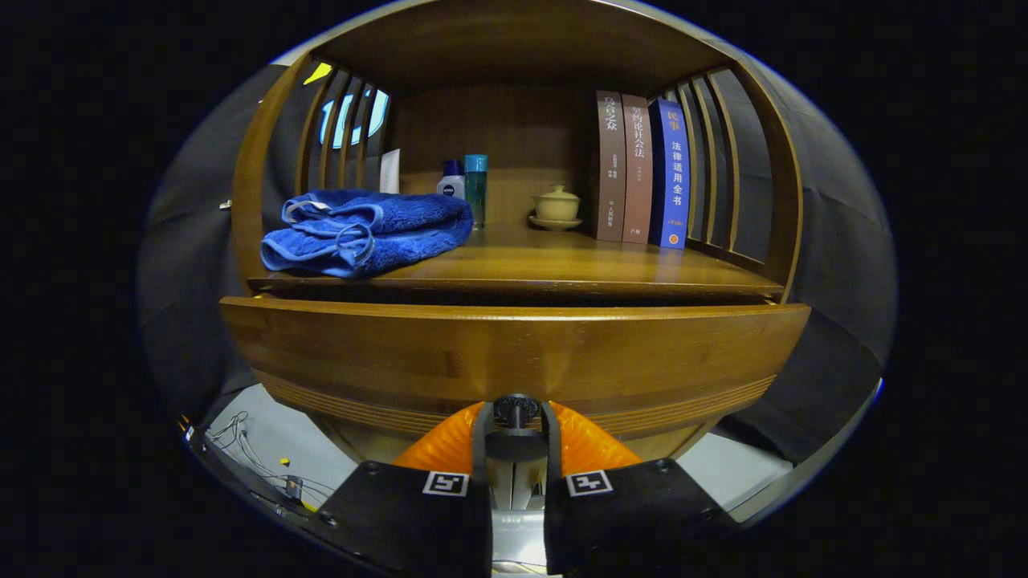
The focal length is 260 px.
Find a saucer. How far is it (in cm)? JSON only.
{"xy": [558, 225], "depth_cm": 38.2}
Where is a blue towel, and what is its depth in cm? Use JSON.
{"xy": [358, 234], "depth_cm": 15.6}
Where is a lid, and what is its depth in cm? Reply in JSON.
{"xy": [476, 161], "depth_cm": 34.7}
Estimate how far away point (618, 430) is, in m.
0.136
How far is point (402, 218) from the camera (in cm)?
18.1
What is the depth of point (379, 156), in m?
0.362
